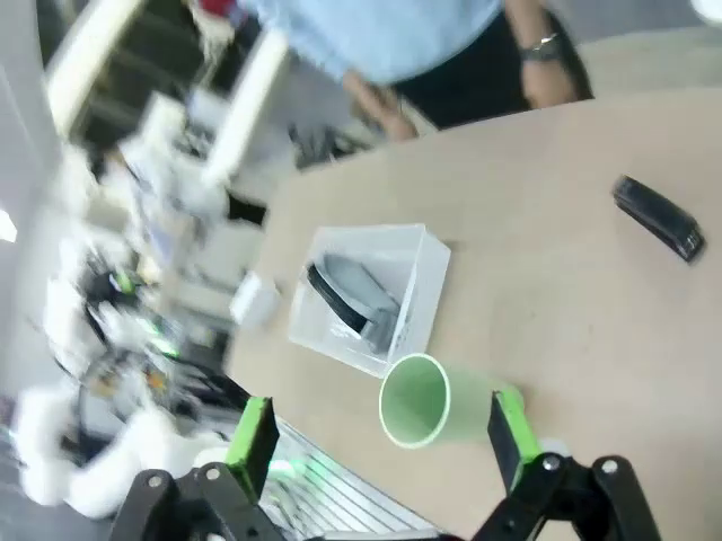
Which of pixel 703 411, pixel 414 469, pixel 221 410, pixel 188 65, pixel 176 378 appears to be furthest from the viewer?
pixel 188 65

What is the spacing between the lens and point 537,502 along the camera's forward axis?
0.09 metres

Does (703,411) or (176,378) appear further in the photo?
(176,378)

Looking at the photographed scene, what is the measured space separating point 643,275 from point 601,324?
7.0cm

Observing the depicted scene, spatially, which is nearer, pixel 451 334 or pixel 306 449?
pixel 451 334

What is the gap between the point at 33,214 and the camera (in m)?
3.79

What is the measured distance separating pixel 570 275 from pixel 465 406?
210mm

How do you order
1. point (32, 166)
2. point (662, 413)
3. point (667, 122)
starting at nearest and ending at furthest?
point (662, 413), point (667, 122), point (32, 166)

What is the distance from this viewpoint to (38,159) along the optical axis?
11.081 ft

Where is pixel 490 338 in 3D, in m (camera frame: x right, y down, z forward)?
(0.163, 0.073, 0.499)

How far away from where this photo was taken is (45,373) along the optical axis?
3.89 meters

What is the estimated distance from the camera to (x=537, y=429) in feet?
1.34

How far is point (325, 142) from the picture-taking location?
2164mm

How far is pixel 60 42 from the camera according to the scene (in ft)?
10.80

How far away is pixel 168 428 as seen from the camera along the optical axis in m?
0.82

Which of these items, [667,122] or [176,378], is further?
[176,378]

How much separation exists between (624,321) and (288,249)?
80.6cm

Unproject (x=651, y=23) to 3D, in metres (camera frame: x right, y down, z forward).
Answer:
(1.166, -1.039, 1.097)

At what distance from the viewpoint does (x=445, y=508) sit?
46.6 cm

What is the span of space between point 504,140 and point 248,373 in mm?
811

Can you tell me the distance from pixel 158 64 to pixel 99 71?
842 millimetres

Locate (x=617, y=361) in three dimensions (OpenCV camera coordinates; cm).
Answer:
(26.5, 8.3, 36.1)

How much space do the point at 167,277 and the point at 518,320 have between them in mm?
2134
